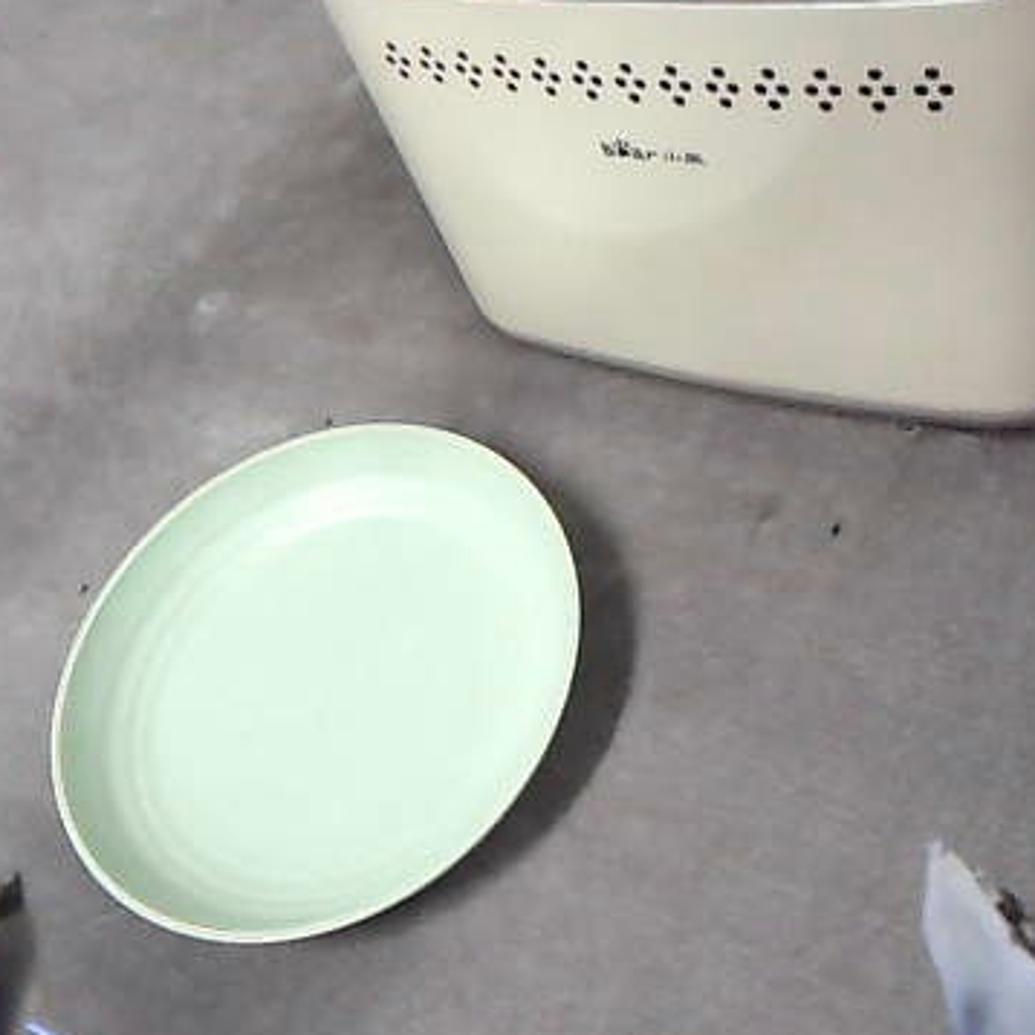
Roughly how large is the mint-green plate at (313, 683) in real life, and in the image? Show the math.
Real span ≈ 19.6 cm
Edges: (109, 890), (522, 477)
Span in pixels = √((522 − 109)² + (890 − 477)²) = 584 px
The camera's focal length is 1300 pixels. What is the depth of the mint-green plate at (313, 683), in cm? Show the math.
Depth = focal length × real span / span in pixels = 1300 × 19.6 / 584 = 43.6 cm
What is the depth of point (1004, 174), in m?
0.322
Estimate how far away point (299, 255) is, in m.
0.584
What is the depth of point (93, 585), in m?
0.533
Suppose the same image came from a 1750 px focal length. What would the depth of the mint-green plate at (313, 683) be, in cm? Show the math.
Depth = focal length × real span / span in pixels = 1750 × 19.6 / 584 = 58.7 cm
